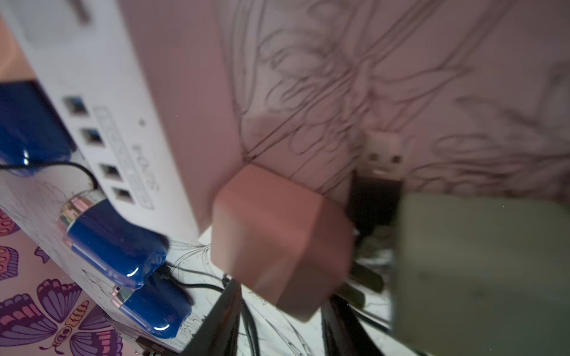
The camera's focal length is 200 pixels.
fingertips—the pink adapter located at (278,240) distance? A rough figure will do.
Answer: About 4 cm
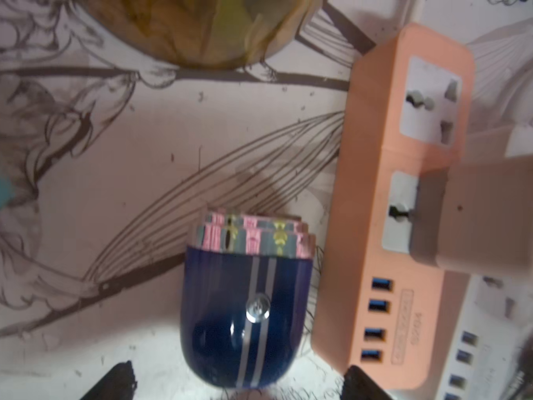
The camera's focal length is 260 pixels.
fingertips—the orange block located at (365,212) distance? A rough figure will do.
Answer: About 9 cm
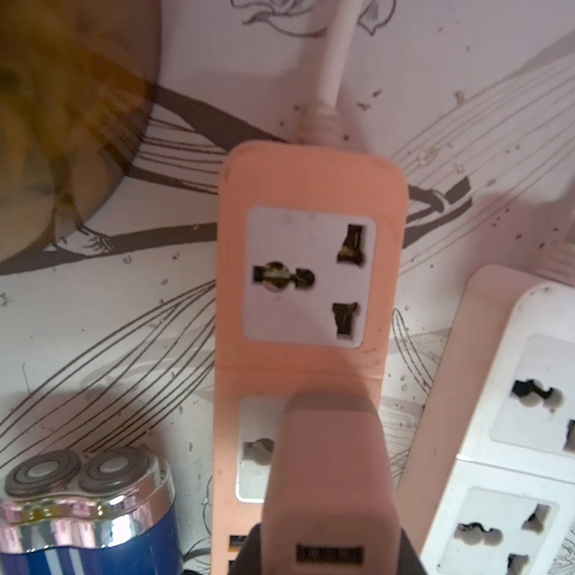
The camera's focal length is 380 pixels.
fingertips—the orange USB charger located at (326,469) distance? A rough figure will do.
Answer: About 3 cm
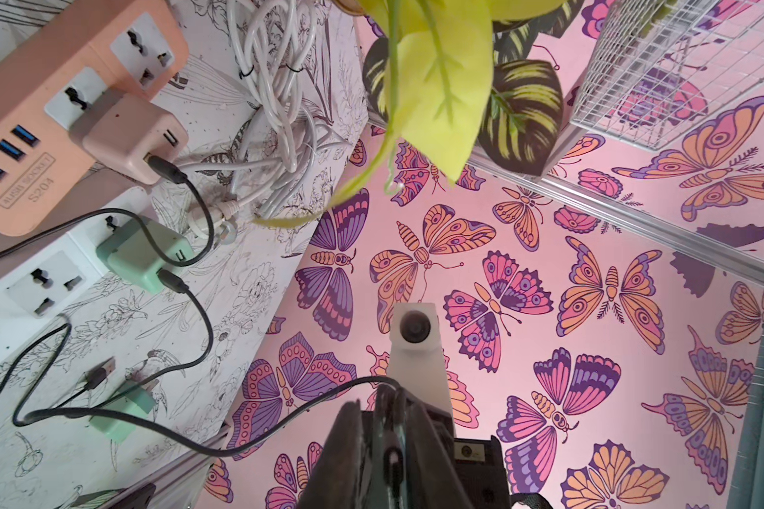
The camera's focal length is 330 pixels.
fingertips—the orange power strip located at (9,101) distance? A rough figure will do.
Answer: About 24 cm
